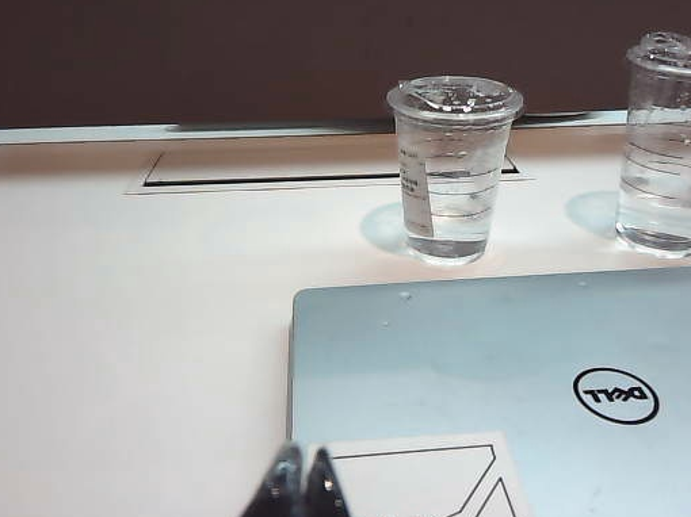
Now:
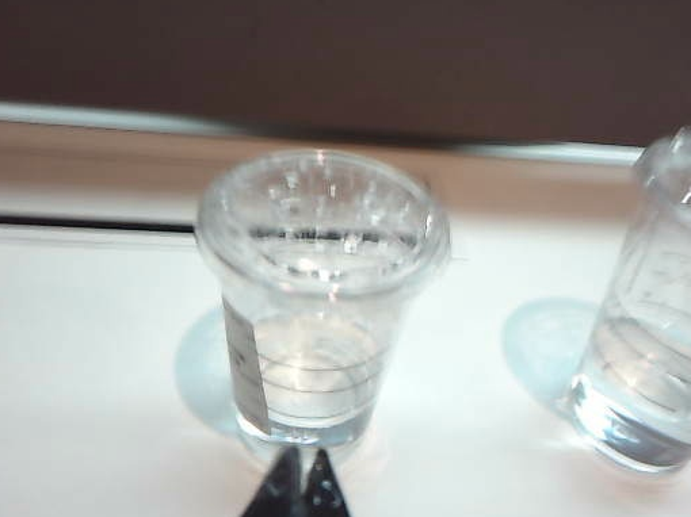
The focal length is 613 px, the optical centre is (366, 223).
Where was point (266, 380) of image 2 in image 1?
[431, 192]
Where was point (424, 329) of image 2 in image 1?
[512, 209]
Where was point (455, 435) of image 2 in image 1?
[543, 248]
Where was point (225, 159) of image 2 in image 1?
[350, 144]
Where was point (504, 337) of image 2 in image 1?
[567, 209]
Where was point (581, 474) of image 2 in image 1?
[628, 259]
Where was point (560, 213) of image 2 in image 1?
[598, 152]
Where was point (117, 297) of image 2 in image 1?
[311, 208]
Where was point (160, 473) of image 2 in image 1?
[370, 268]
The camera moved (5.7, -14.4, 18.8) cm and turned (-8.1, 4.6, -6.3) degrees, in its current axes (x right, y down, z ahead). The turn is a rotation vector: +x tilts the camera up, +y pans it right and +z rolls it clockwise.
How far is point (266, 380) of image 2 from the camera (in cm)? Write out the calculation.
In image 1: (431, 192)
Lens distortion: small
With the camera's turn undone = (431, 192) rotated by (8.1, -4.6, 6.3) degrees = (390, 109)
Parallax in y = 109 − 380 = -271 px
Pixels from centre = 109 − 223 = -114 px
Depth = (focal length × move down − pixels from centre × move ahead) ÷ parallax = (613 × (-14.4) − (-114) × 18.8) ÷ (-271) = (-8827.2 − (-2143.2)) ÷ (-271) = -6684 ÷ (-271) = 24.7 cm
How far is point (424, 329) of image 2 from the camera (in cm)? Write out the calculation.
In image 1: (512, 209)
Lens distortion: small
With the camera's turn undone = (512, 209) rotated by (8.1, -4.6, 6.3) degrees = (468, 136)
Parallax in y = 136 − 329 = -193 px
Pixels from centre = 136 − 223 = -87 px
Depth = (focal length × move down − pixels from centre × move ahead) ÷ parallax = (613 × (-14.4) − (-87) × 18.8) ÷ (-193) = (-8827.2 − (-1635.6)) ÷ (-193) = -7191.6 ÷ (-193) = 37.3 cm
